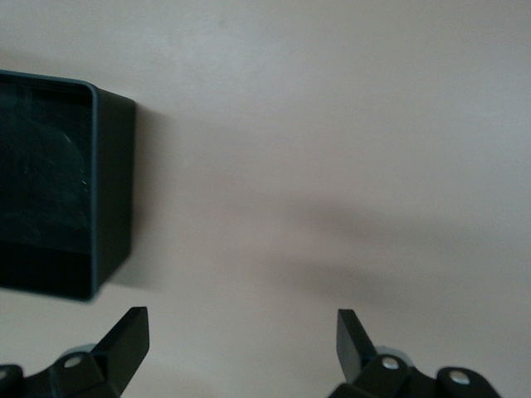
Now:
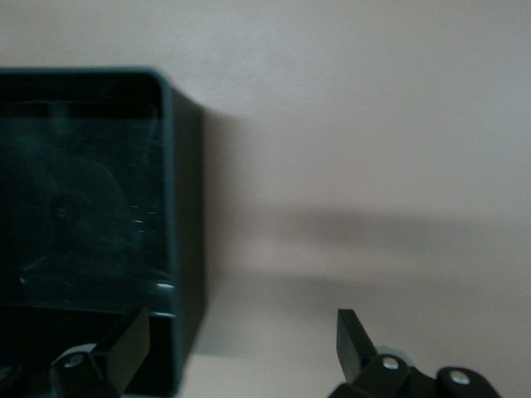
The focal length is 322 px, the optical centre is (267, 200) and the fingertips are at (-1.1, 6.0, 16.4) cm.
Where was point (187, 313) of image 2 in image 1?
[103, 250]
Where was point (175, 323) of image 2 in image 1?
[93, 259]
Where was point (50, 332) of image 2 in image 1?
[9, 257]
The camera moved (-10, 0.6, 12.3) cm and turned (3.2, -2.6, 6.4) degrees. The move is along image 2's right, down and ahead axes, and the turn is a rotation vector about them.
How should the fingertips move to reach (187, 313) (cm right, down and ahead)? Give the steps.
Same point in image 1: (103, 250)
Lens distortion: small
With the camera's turn undone = (103, 250) rotated by (-3.2, 2.6, -6.4) degrees = (127, 284)
Shift in x = 127 − 187 = -60 px
Pixels from centre = 127 − 267 = -140 px
Depth = (focal length × move right − pixels from centre × move ahead) ÷ shift = (322 × (-10) − (-140) × 12.3) ÷ (-60) = (-3220 − (-1722)) ÷ (-60) = -1498 ÷ (-60) = 25.0 cm
Right of the camera ≈ -6.3 cm
Down from the camera ≈ 8.9 cm
Offset = (right, down, depth) − fingertips = (-6.3, 8.9, 25.0) − (-1.1, 6.0, 16.4) = (-5.2, 2.9, 8.6) cm
Between the fingers? no
